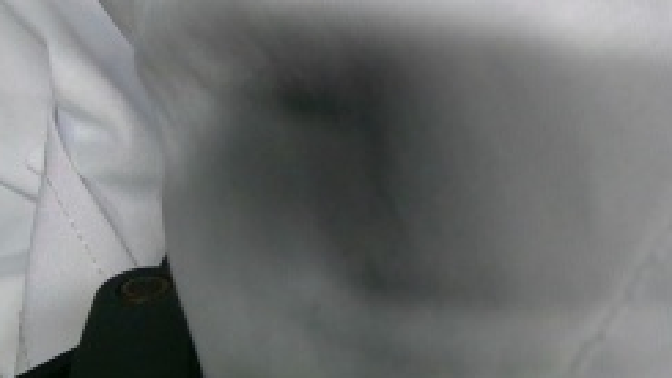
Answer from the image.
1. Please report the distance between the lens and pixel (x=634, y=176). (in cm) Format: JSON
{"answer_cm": 5.2}
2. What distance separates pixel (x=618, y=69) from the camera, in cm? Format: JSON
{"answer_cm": 5.1}
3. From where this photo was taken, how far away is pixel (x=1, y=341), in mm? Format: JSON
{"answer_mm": 114}
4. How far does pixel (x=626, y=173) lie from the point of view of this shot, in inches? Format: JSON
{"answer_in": 2.0}
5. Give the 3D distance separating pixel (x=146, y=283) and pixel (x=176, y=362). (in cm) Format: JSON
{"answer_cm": 1.9}
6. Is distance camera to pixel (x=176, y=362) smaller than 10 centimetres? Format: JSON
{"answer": true}
